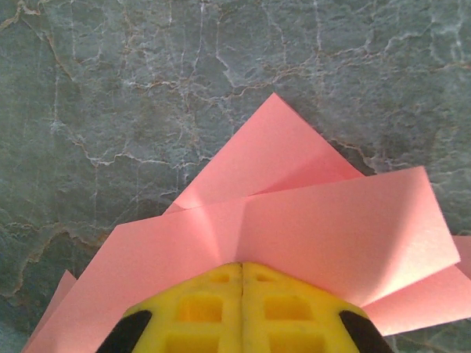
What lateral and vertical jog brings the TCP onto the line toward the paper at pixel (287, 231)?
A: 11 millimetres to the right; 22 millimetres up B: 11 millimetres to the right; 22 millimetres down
A
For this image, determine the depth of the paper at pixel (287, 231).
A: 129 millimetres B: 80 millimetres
B
